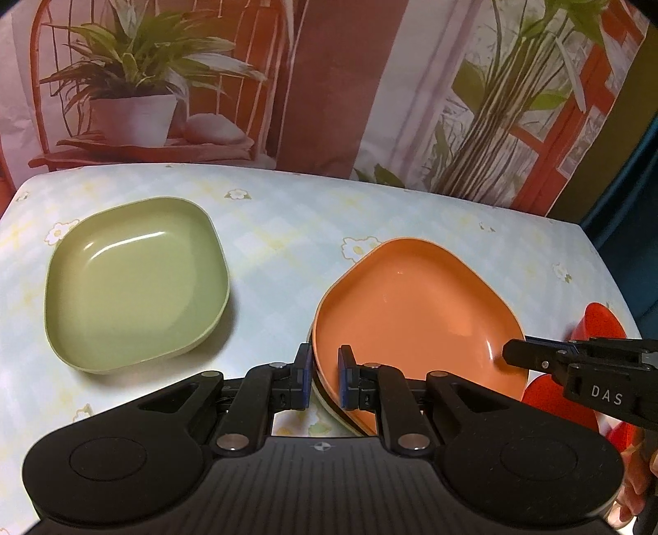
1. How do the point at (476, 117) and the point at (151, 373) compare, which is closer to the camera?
the point at (151, 373)
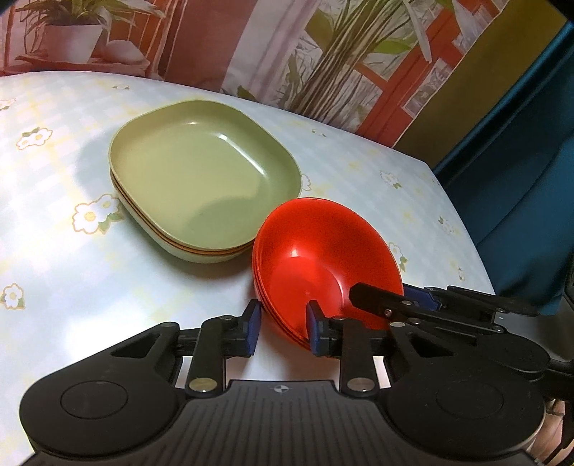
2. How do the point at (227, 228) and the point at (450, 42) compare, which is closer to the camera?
the point at (227, 228)
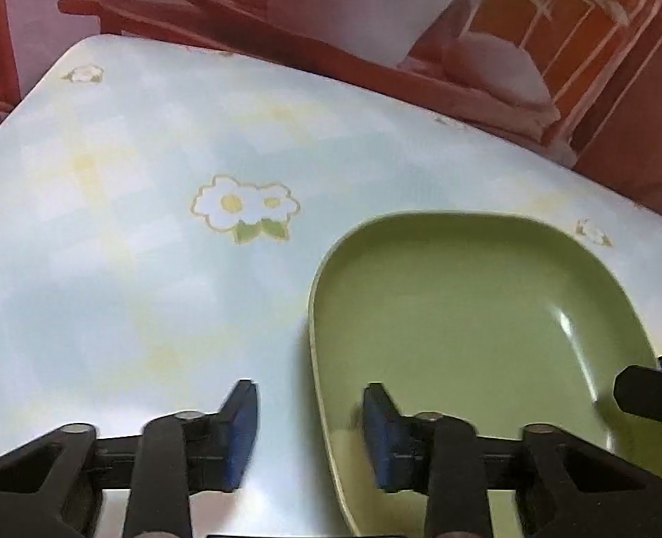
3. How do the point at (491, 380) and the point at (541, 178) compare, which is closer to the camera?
the point at (491, 380)
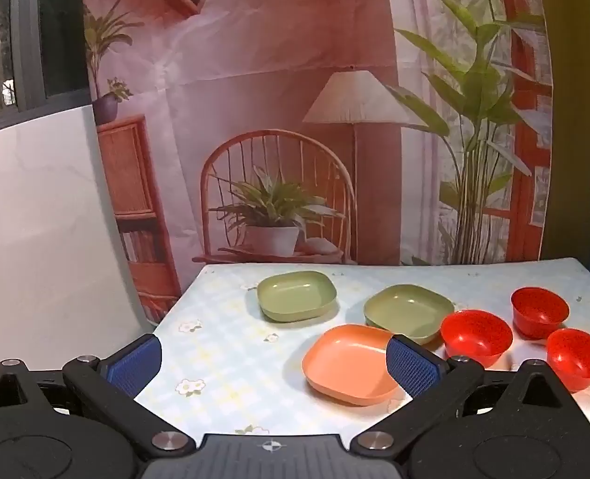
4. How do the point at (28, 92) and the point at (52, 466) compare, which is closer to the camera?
the point at (52, 466)
